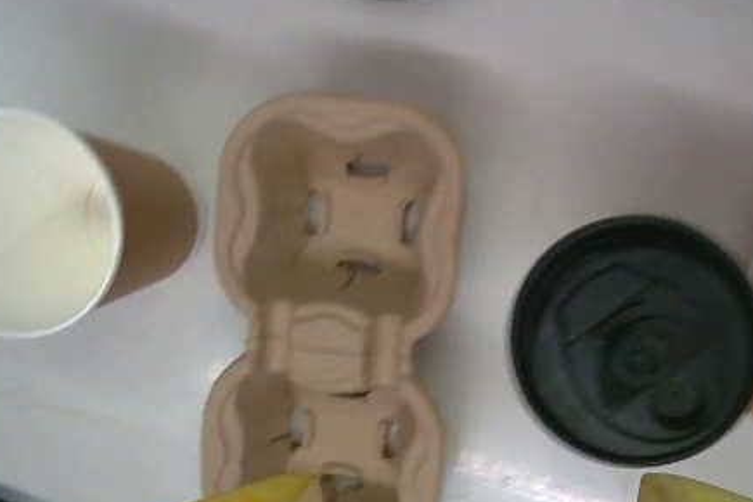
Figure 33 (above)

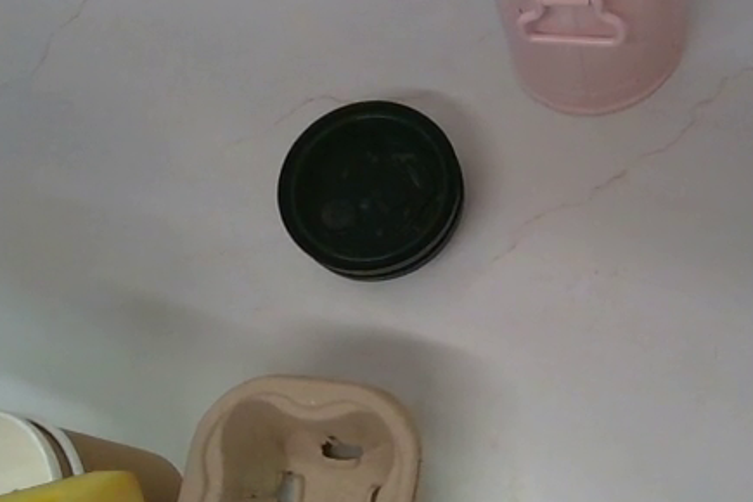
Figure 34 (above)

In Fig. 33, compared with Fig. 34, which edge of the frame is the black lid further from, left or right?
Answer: left
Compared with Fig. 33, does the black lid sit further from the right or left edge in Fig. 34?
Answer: right
